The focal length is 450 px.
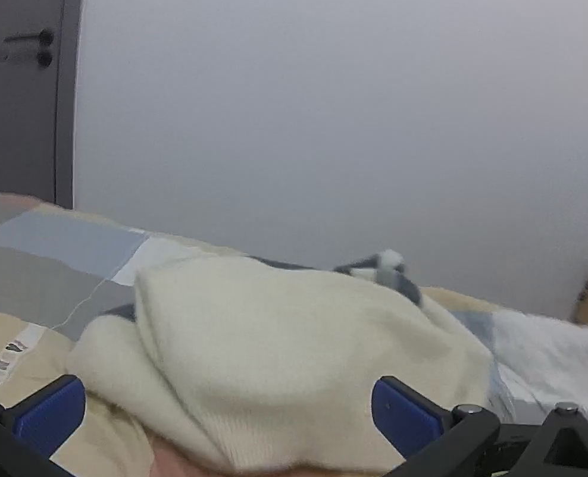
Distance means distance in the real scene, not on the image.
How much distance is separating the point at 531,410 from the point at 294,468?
1.144 feet

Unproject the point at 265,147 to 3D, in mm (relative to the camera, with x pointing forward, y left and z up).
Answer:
(1118, 70, 232)

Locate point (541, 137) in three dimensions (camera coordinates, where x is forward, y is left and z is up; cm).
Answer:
(103.2, -66.6, 27.9)

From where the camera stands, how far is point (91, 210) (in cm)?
121.8

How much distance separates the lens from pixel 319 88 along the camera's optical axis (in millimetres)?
1056

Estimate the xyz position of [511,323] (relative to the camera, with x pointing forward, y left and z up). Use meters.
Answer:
(0.602, -0.331, -0.119)

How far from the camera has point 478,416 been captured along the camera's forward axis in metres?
0.092

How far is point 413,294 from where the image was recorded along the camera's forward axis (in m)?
0.511

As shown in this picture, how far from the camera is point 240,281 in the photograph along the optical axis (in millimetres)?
445

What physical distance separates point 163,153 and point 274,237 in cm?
37.4

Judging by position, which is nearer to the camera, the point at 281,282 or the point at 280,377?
the point at 280,377

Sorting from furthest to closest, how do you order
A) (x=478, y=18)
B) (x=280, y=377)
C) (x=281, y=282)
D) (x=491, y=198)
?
(x=491, y=198) → (x=478, y=18) → (x=281, y=282) → (x=280, y=377)

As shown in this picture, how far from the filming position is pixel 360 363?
0.386 metres

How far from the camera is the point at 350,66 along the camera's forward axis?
103.2 centimetres

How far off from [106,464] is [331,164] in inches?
36.37

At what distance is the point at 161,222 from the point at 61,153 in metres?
0.374

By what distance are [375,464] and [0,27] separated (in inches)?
57.05

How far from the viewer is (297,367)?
36.3 cm

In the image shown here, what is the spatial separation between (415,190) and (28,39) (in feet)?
3.843

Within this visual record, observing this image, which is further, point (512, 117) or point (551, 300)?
point (551, 300)

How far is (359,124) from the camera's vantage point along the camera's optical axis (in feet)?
3.534

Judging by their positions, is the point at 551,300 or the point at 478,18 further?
the point at 551,300

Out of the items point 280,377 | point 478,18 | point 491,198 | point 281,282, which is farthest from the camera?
point 491,198
